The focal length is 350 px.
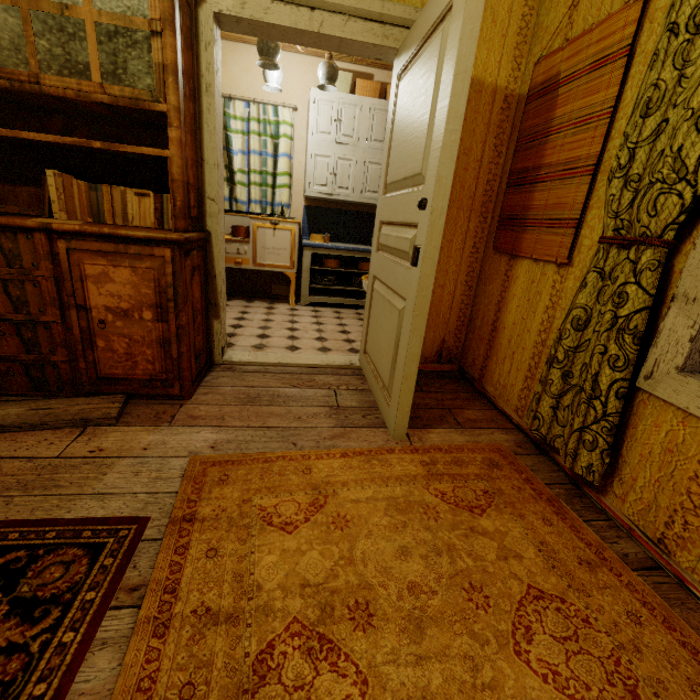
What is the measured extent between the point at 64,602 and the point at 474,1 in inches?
93.3

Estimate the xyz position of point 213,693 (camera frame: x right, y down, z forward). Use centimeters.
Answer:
(-33, 83, 85)

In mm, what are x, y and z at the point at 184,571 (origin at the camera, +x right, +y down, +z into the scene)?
(-525, 704, 1121)

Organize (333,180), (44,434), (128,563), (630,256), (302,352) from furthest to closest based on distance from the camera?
(333,180) → (302,352) → (44,434) → (630,256) → (128,563)

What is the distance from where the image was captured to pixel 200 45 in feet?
6.57

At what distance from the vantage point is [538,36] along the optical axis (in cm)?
219

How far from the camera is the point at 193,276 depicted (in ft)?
6.90

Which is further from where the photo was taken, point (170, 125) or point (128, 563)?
point (170, 125)

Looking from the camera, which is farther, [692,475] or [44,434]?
[44,434]

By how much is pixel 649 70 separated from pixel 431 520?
1.96 m

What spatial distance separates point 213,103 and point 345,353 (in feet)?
6.55

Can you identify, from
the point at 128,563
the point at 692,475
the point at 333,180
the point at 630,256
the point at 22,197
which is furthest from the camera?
the point at 333,180

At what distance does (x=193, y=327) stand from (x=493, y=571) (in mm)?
1949

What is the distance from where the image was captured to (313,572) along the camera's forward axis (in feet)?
3.81

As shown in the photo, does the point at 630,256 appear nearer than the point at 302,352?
Yes

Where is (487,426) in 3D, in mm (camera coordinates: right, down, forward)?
(864, 477, 2209)

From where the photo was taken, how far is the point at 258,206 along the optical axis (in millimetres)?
4677

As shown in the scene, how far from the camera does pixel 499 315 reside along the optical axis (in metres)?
2.46

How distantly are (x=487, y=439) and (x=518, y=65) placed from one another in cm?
240

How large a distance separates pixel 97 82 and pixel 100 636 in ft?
7.27

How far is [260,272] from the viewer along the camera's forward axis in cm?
504

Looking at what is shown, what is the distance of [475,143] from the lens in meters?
2.42

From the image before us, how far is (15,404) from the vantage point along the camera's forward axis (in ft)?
6.04
